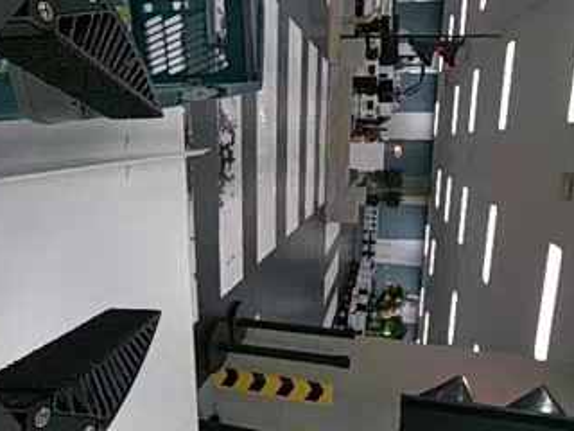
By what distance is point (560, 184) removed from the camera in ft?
12.060

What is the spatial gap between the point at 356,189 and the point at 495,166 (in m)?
3.006

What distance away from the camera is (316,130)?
543.5 cm

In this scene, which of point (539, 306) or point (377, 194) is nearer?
point (539, 306)

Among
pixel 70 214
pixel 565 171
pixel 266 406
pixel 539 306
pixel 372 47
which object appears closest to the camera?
pixel 70 214

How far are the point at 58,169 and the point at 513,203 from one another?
18.609 ft

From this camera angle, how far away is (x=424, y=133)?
1315.1 centimetres

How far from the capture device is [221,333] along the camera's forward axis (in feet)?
8.489

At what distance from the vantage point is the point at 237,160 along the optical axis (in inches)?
109.03

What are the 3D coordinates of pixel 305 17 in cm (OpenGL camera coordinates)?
(21.9, 227.5, -442.3)

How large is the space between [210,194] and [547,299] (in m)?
3.447

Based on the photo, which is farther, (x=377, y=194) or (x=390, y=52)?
(x=377, y=194)

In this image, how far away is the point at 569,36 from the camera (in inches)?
145.47

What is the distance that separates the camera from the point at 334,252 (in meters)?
8.116

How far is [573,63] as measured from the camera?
357.1 cm

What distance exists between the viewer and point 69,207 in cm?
40.4

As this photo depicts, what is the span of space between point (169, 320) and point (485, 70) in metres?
8.040

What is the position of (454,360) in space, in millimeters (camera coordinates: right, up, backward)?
(1229, -1059, -2802)

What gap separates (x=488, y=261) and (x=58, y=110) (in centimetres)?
665.7

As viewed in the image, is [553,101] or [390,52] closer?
[553,101]

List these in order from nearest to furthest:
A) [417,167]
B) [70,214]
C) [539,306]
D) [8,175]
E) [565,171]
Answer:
[8,175]
[70,214]
[565,171]
[539,306]
[417,167]

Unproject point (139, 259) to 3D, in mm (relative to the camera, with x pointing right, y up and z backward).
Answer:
(-195, -58, -520)

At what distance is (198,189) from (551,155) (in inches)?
144.63
